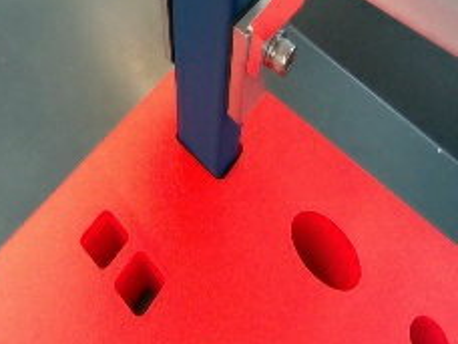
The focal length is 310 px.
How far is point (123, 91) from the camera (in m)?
0.26
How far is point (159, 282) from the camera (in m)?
0.16
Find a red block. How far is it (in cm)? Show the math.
Position in the image: (294, 272)
Opposite edges: (17, 235), (438, 235)
Apparent size = 438 - 17 = 421 px
True size: about 21.9 cm
Depth = focal length * true size / apparent size = 310 * 21.9 / 421 = 16.1 cm
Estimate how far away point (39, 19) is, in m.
0.29
